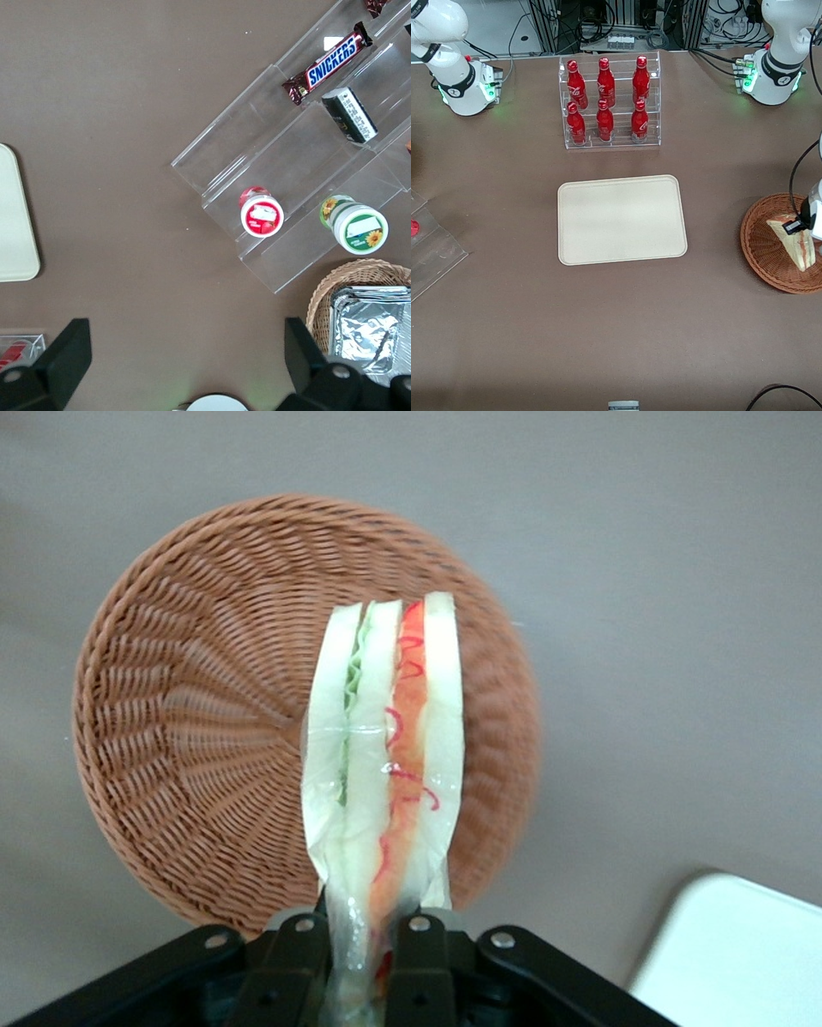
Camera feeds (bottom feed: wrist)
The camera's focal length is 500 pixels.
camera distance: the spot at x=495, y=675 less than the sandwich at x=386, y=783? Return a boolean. False
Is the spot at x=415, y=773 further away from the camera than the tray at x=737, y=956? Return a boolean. False
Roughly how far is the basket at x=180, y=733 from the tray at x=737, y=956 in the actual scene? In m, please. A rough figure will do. 0.45 m
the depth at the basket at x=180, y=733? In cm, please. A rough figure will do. 35 cm
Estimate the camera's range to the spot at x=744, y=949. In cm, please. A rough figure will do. 37 cm
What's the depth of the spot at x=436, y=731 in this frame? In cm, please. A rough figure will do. 15 cm
